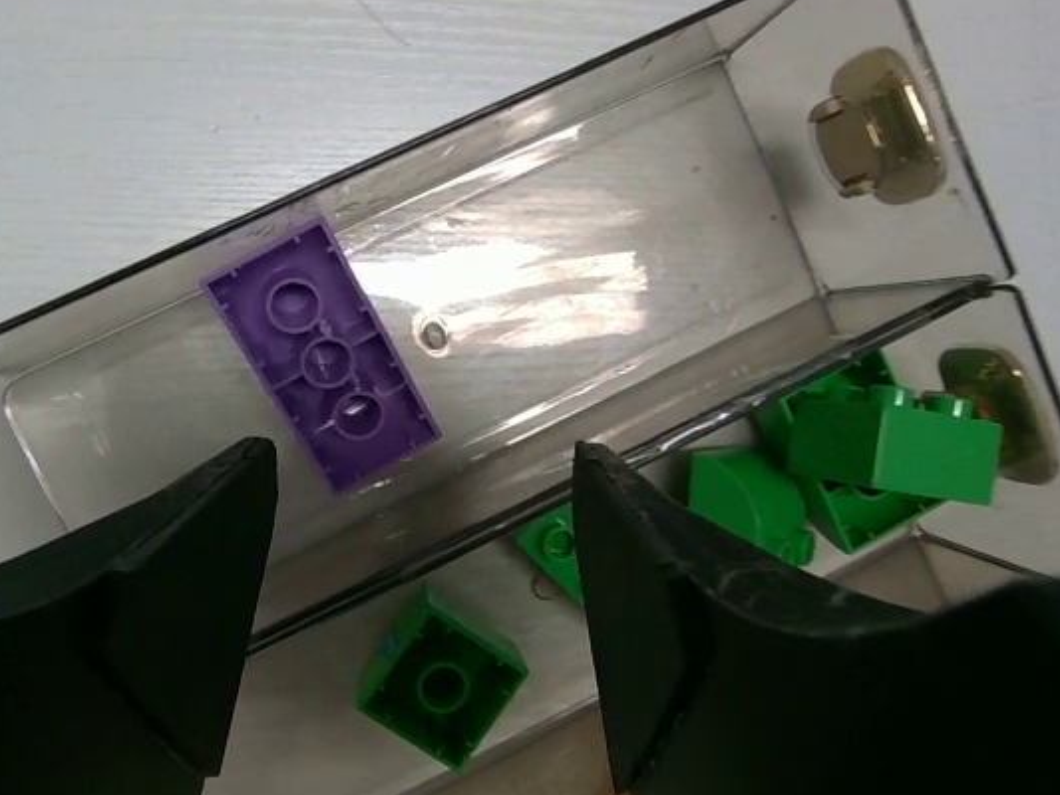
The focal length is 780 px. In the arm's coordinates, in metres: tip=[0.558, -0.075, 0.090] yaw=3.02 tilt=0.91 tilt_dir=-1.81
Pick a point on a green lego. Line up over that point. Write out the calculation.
Green lego: at (444, 676)
Going straight down, the gripper lands at: (403, 442)
Offset right in the picture ≈ 0.011 m
Offset up in the picture ≈ -0.060 m
Picture right, in the arm's axes = (cos(yaw), sin(yaw)) = (cos(3.02), sin(3.02)) = (-0.993, 0.121)
Picture up, in the arm's axes = (-sin(yaw), cos(yaw)) = (-0.121, -0.993)
Move = offset right * picture right + offset up * picture up = 0.011 * (-0.993, 0.121) + (-0.060) * (-0.121, -0.993) = (-0.004, 0.061) m
Goal = tip + move = (0.558, -0.075) + (-0.004, 0.061) = (0.554, -0.014) m
Length of the move = sqrt((-0.004)^2 + 0.061^2) = 0.061 m
Lined up to begin with (within 0.02 m)? 0.061 >= 0.02, so no
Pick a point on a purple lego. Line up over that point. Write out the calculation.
Purple lego: at (293, 305)
Going straight down, the gripper lands at: (403, 442)
Offset right in the picture ≈ -0.026 m
Offset up in the picture ≈ 0.033 m
Picture right, in the arm's axes = (cos(yaw), sin(yaw)) = (cos(3.02), sin(3.02)) = (-0.993, 0.121)
Picture up, in the arm's axes = (-sin(yaw), cos(yaw)) = (-0.121, -0.993)
Move = offset right * picture right + offset up * picture up = -0.026 * (-0.993, 0.121) + 0.033 * (-0.121, -0.993) = (0.022, -0.036) m
Goal = tip + move = (0.558, -0.075) + (0.022, -0.036) = (0.580, -0.111) m
Length of the move = sqrt(0.022^2 + (-0.036)^2) = 0.042 m
Lined up to begin with (within 0.02 m)? 0.042 >= 0.02, so no
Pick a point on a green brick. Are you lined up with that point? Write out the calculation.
Green brick: at (893, 442)
Going straight down, the gripper lands at: (403, 442)
Offset right in the picture ≈ 0.106 m
Offset up in the picture ≈ 0.002 m
Picture right, in the arm's axes = (cos(yaw), sin(yaw)) = (cos(3.02), sin(3.02)) = (-0.993, 0.121)
Picture up, in the arm's axes = (-sin(yaw), cos(yaw)) = (-0.121, -0.993)
Move = offset right * picture right + offset up * picture up = 0.106 * (-0.993, 0.121) + 0.002 * (-0.121, -0.993) = (-0.105, 0.011) m
Goal = tip + move = (0.558, -0.075) + (-0.105, 0.011) = (0.453, -0.064) m
Length of the move = sqrt((-0.105)^2 + 0.011^2) = 0.106 m
Lined up (within 0.02 m)? 0.106 >= 0.02, so no
